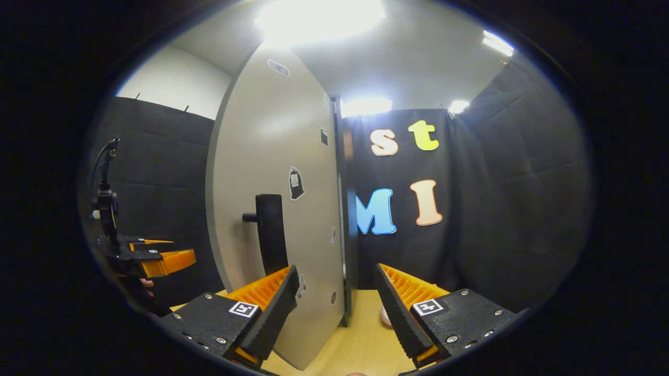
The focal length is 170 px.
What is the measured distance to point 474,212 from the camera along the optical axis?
658 mm

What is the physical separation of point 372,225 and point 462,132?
92.0 cm

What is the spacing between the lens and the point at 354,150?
3.598 ft

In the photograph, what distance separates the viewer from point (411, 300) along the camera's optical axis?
7.8cm

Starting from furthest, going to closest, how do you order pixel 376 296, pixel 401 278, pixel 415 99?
pixel 415 99 → pixel 376 296 → pixel 401 278

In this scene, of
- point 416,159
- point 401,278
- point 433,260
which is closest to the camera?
point 401,278

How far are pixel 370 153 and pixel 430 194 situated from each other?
483 millimetres

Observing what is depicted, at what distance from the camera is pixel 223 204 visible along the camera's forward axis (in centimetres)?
12.2

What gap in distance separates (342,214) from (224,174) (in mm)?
340

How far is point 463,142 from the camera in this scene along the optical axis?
795mm

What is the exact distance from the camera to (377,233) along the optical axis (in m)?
0.87

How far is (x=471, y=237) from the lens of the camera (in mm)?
638

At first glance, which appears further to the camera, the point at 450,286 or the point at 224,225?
the point at 450,286

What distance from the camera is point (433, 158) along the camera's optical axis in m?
0.92

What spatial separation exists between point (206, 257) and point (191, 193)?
0.48m

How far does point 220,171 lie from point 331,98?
1.561ft

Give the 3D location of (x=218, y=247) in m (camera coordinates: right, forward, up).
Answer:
(-0.100, 0.109, -0.054)

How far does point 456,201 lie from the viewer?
79.6cm

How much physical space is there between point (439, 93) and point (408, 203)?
1.30 metres

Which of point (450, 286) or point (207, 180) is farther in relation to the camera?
point (450, 286)

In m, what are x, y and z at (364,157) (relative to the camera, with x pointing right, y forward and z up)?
(0.188, 1.059, 0.257)

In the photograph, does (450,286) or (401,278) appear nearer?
(401,278)

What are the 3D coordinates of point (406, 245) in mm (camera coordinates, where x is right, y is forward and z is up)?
(389, 813, -330)
